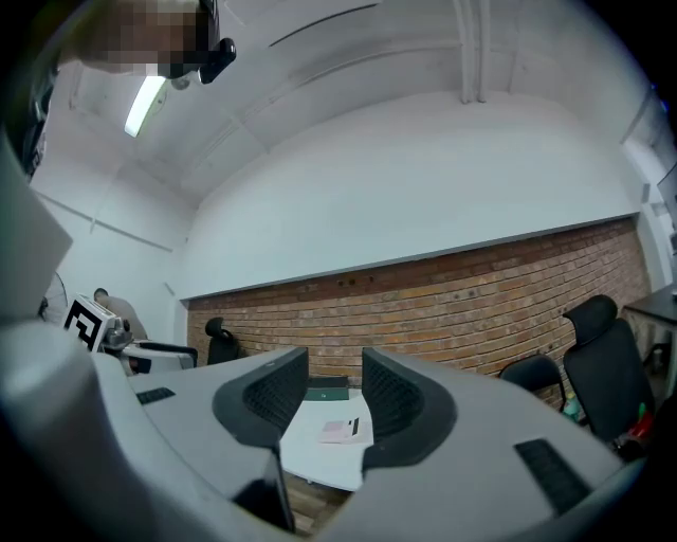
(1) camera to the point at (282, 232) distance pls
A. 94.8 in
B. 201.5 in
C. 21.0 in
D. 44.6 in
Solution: D
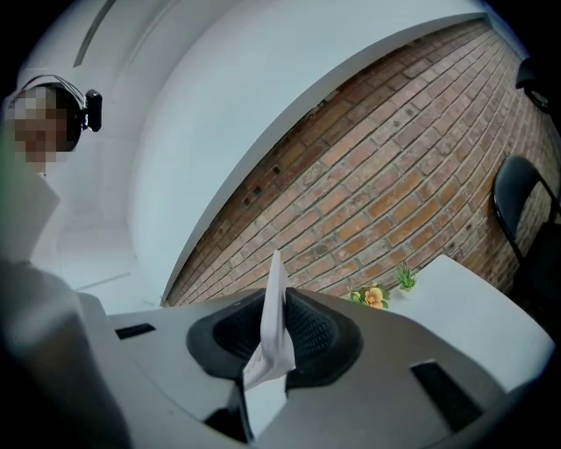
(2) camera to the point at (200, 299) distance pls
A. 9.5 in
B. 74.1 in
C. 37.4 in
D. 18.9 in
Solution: C
